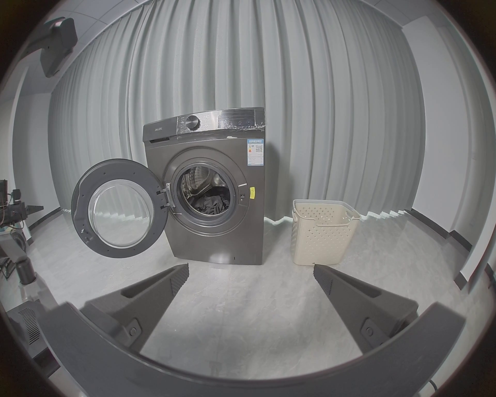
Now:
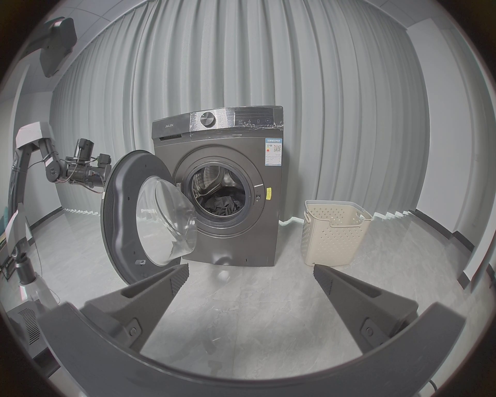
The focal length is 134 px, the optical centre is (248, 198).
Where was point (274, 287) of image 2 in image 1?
[261, 285]
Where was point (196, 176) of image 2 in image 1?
[187, 176]
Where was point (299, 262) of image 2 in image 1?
[288, 261]
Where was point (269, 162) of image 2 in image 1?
[252, 162]
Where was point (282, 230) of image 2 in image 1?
[273, 229]
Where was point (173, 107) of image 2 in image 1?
[166, 109]
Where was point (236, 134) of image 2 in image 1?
[220, 135]
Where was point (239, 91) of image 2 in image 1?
[230, 93]
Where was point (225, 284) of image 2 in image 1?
[213, 281]
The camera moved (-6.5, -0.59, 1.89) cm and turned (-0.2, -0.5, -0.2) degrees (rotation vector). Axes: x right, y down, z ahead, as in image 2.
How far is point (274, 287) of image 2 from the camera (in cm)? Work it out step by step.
In image 1: (261, 285)
Lens distortion: too large to triangulate
Depth: about 63.6 cm
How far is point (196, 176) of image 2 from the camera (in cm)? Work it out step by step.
In image 1: (187, 176)
Lens distortion: small
With the camera's turn undone = (187, 176) rotated by (0.2, 0.5, 0.2) degrees = (188, 175)
Disparity in x = 188 - 196 = -8 px, too small to triangulate
Depth: about 64.1 cm
